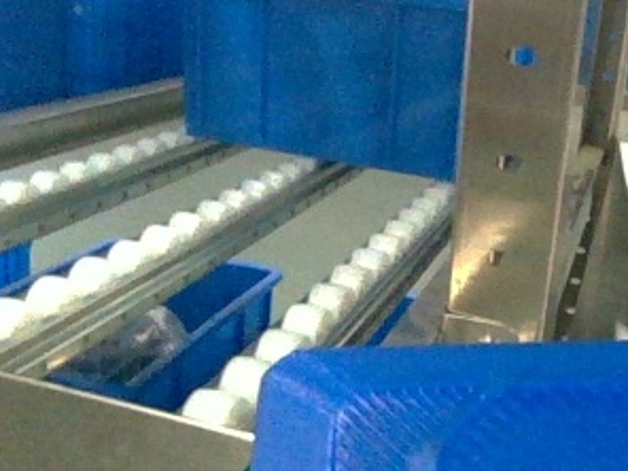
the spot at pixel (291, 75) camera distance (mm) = 818
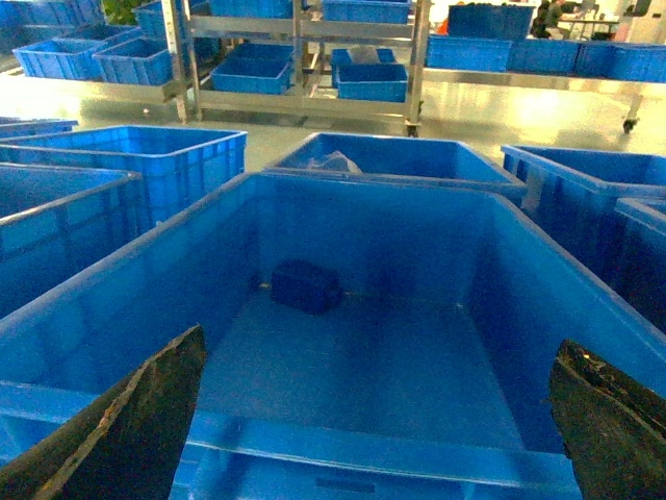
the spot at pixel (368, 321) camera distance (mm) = 517
